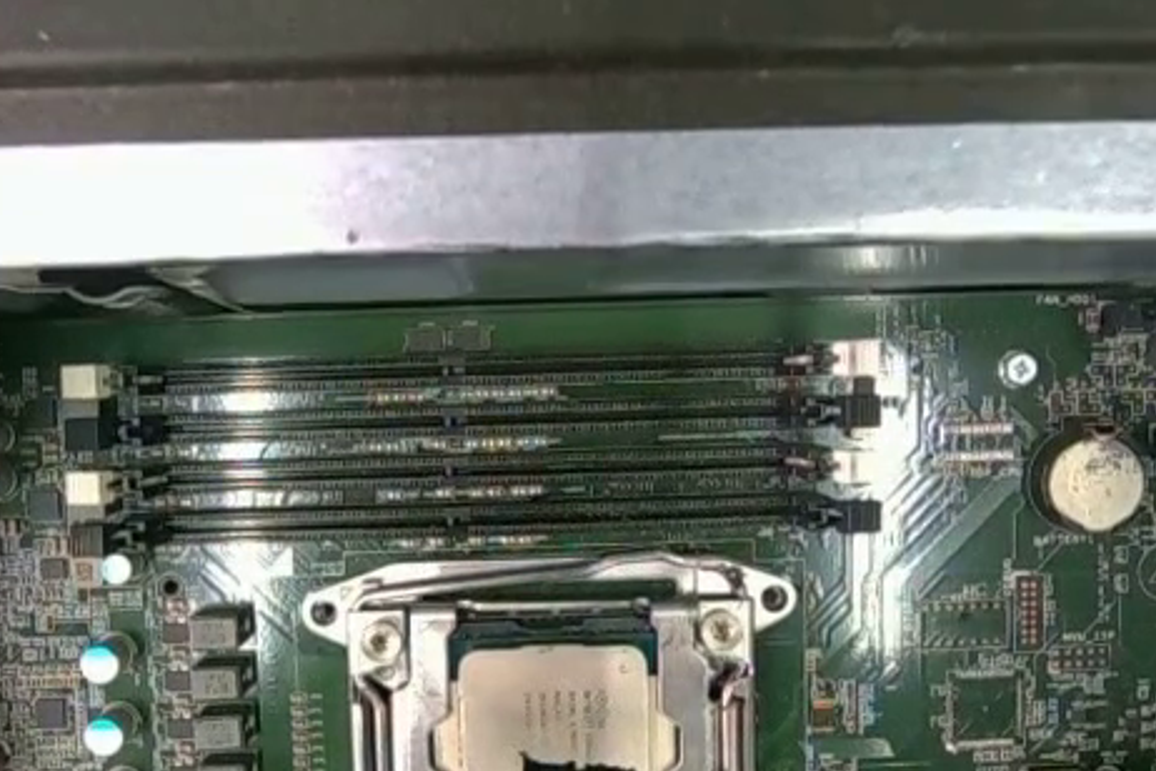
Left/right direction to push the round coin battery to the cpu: left.
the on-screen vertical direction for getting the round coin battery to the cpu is down
